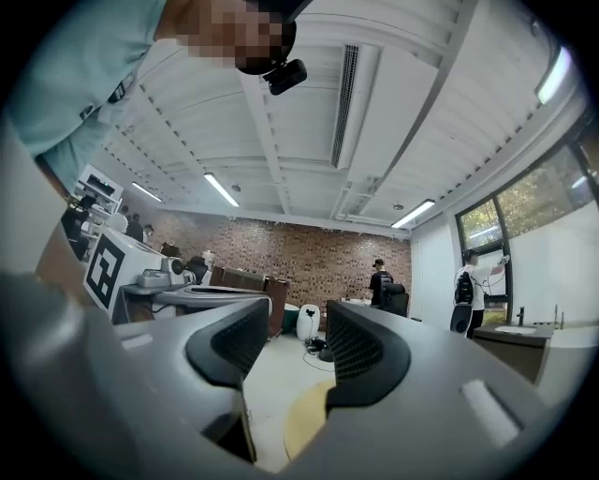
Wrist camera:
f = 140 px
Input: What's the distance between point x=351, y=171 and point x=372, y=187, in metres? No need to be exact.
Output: It comes to 0.96 metres.
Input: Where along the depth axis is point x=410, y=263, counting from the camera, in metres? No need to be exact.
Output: Approximately 3.19 metres.
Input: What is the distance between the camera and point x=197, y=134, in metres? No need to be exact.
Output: I'd say 1.72 metres.
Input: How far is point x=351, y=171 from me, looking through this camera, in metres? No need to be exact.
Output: Close to 1.76 metres.
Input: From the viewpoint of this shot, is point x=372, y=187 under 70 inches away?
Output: No.
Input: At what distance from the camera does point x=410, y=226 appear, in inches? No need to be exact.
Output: I'd estimate 126 inches.
